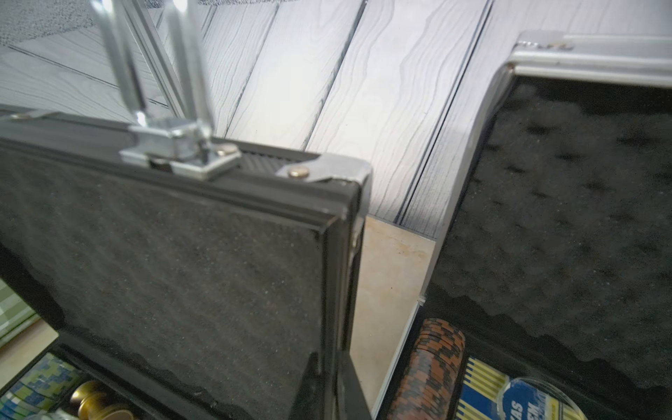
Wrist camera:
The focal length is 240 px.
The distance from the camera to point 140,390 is 7.2 inches.
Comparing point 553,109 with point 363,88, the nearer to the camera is point 553,109.
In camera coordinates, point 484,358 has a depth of 8.1 inches.
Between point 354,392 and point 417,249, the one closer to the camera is point 354,392.
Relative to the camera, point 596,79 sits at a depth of 3.6 inches.
